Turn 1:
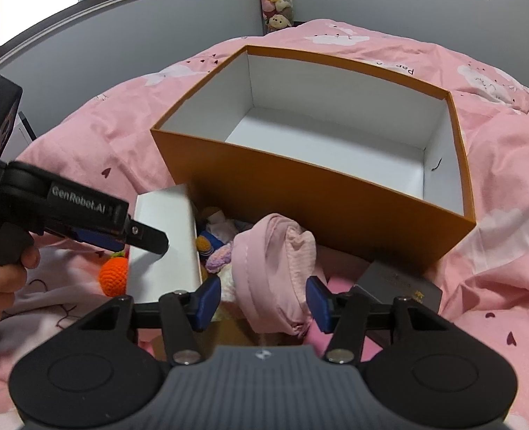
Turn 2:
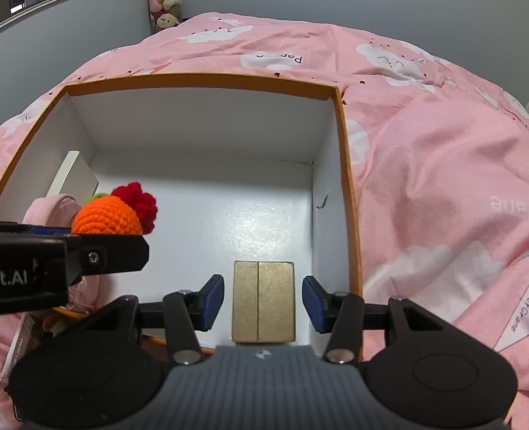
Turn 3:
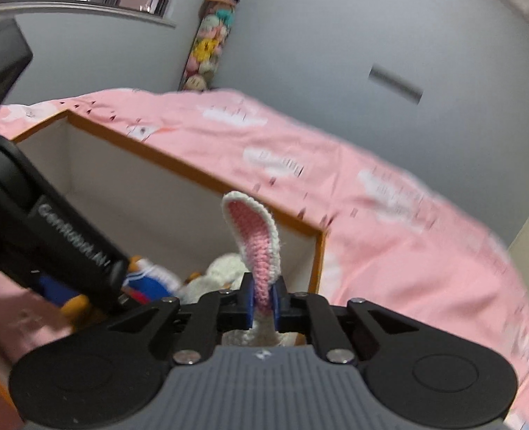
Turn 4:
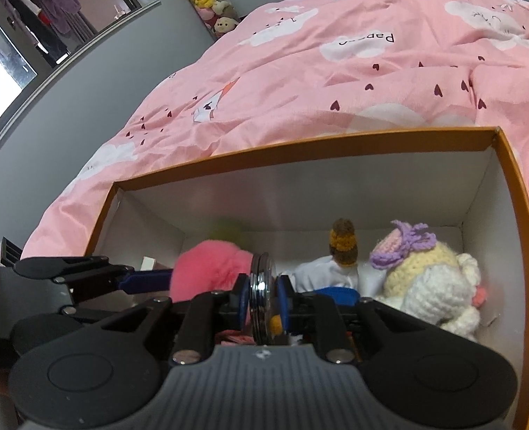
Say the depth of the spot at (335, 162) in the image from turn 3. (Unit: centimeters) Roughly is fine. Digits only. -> 69
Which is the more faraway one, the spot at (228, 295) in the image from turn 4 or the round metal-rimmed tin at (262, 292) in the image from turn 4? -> round metal-rimmed tin at (262, 292) in the image from turn 4
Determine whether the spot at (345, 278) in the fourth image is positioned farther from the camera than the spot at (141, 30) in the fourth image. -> No.
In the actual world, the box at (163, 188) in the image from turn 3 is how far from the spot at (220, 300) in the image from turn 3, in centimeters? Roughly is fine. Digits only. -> 17
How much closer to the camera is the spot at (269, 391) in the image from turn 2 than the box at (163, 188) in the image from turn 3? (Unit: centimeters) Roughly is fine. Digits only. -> 19
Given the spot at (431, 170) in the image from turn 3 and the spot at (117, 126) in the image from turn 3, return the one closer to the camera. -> spot at (117, 126) in the image from turn 3
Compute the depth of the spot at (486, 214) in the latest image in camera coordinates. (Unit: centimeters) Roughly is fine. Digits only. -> 12
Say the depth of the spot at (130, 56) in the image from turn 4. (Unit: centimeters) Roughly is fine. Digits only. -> 124
